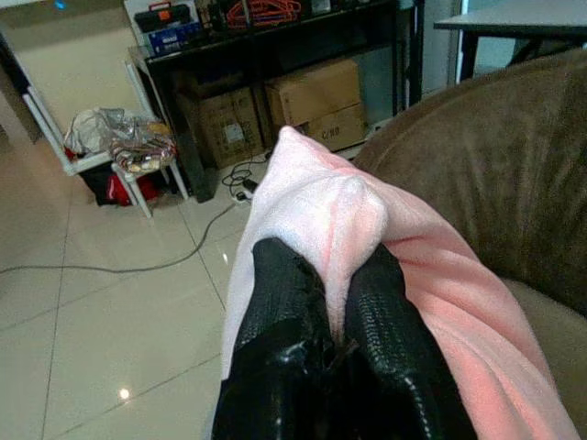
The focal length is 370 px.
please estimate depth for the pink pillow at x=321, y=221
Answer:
0.078 metres
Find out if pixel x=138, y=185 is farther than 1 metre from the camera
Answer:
yes
